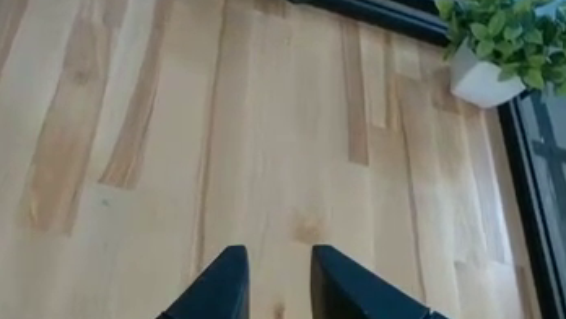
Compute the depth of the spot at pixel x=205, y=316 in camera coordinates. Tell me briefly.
I'd say 7.2 centimeters.
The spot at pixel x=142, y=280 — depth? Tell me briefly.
Maybe 39.4 centimeters.
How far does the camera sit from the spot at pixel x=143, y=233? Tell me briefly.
Maybe 41.3 centimeters.
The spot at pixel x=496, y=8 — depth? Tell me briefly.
Depth: 55.4 centimeters.
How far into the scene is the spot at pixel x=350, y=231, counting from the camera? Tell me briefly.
Looks like 49.1 centimeters.
